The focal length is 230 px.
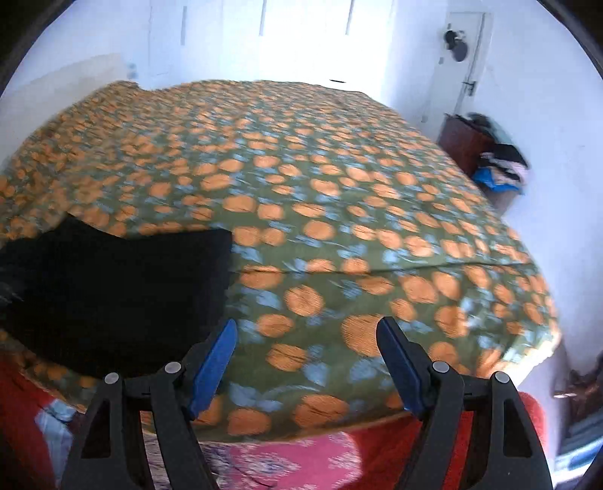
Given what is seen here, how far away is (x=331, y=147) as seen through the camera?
49.0cm

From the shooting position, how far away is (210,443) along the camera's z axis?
0.414ft

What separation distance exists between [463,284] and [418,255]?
83 mm

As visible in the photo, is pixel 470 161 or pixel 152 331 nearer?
pixel 152 331

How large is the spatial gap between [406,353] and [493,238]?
1.563ft

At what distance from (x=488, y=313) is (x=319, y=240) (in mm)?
268

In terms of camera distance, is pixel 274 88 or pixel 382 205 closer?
pixel 382 205

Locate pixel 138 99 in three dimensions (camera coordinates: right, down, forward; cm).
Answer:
(-94.0, -87.9, 79.3)

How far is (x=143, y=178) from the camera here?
1.077 ft

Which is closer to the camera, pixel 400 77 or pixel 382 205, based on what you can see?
pixel 382 205

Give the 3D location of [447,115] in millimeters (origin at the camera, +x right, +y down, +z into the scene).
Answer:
(1176, -1179, 1376)

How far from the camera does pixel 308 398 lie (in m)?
0.164

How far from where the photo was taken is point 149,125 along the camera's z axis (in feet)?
1.719

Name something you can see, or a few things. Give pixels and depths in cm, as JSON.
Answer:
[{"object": "pants", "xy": [113, 294], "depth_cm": 18.4}]

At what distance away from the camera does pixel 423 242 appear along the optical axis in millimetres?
323

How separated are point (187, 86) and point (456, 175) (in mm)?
1494

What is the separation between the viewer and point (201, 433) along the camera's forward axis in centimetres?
12.8

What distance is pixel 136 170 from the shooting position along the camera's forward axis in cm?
34.2
